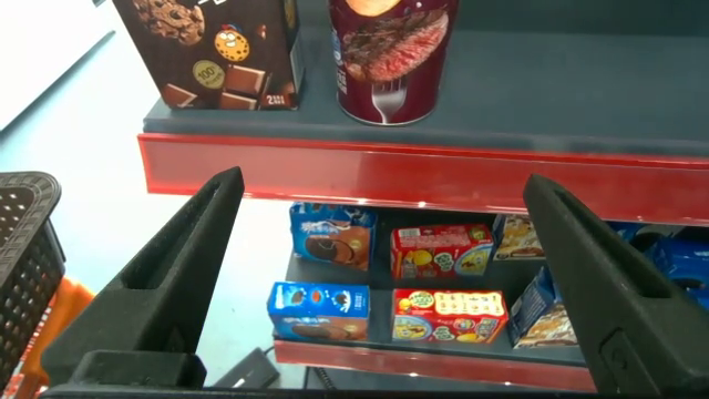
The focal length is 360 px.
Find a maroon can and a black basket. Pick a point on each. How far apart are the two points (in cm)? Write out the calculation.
Maroon can: at (390, 32), depth: about 17.9 cm
Black basket: at (30, 249), depth: about 25.9 cm
Offset across the image: about 27.8 cm
Depth offset = 25.9 - 17.9 = 8.0 cm
Total distance = sqrt(offset across the image^2 + depth offset^2) = sqrt(27.8^2 + 8.0^2) = 28.9 cm
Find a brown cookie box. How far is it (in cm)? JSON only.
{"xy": [213, 75], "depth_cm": 21.4}
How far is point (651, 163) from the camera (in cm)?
20.1
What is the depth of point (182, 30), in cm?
19.5
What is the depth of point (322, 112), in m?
0.228
